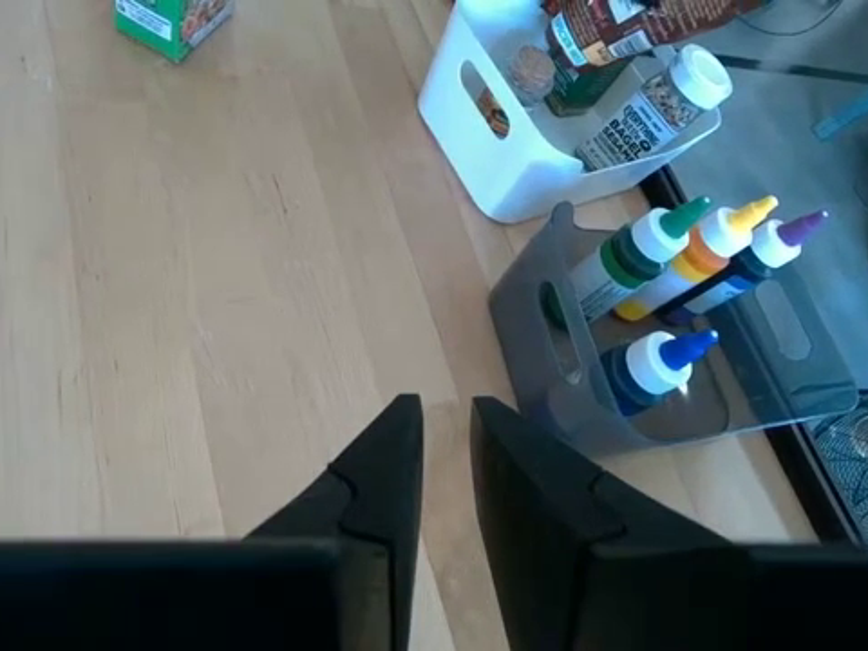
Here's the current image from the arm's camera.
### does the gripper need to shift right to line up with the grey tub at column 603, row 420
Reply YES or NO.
YES

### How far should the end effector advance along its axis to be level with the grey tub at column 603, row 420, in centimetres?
approx. 15.8 centimetres

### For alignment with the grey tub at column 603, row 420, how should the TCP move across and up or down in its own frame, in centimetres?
right: 9.1 centimetres / down: 9.1 centimetres

